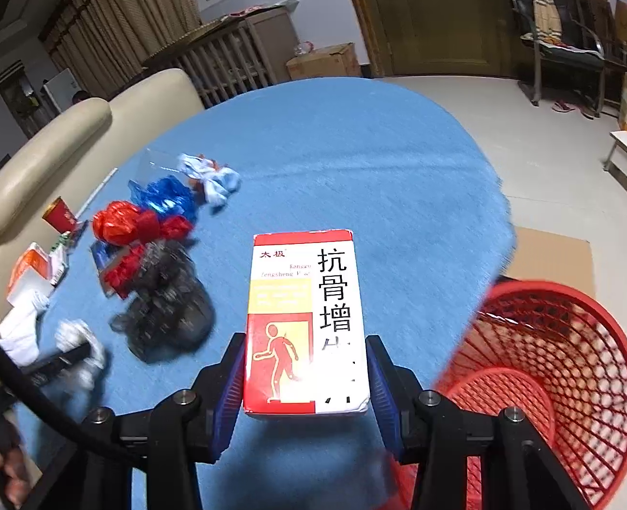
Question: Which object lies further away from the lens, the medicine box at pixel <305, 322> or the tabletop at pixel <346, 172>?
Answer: I'd go with the tabletop.

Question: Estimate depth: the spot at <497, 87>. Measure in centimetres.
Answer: 167.6 cm.

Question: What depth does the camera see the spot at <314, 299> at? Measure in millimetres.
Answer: 127 mm from the camera.

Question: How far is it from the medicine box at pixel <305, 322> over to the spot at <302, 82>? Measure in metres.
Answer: My estimate is 0.661 m.

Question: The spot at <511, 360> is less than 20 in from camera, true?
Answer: yes

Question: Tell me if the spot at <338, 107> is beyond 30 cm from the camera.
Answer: yes

